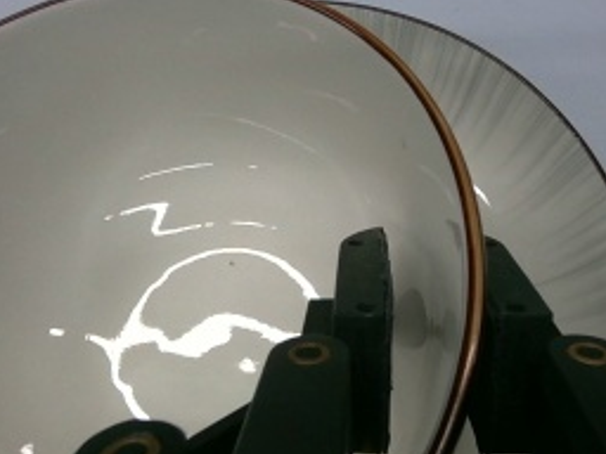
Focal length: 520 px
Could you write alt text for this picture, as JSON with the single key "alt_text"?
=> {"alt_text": "Dark gripper fingers on either side of the brown rim of a glossy white dish, with another pale dish behind it."}
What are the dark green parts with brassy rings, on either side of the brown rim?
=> The gripper's fingers
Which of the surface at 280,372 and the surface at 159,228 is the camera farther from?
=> The surface at 159,228, by depth.
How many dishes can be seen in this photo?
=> Two dishes can be seen.
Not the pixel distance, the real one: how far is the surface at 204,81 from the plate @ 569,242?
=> About 94 mm apart.
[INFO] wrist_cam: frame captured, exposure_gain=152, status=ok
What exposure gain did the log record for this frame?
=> The log recorded an exposure gain of 152.
